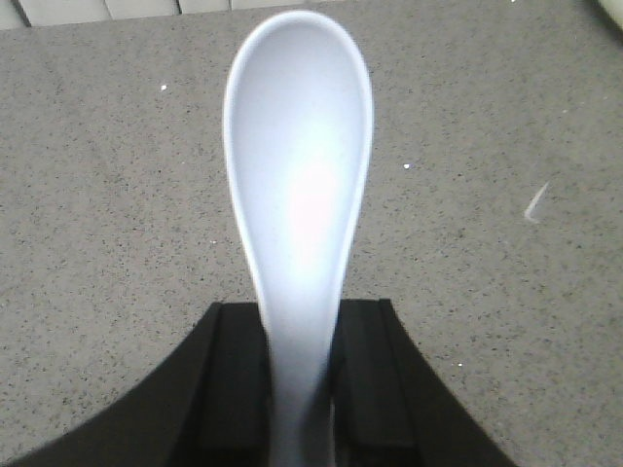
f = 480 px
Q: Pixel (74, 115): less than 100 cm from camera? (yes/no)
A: yes
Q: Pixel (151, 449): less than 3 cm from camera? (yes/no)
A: no
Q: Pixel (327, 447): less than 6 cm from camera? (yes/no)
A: no
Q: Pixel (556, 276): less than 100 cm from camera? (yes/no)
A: yes
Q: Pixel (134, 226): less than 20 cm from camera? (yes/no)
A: no
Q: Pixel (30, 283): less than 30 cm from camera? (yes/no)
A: no
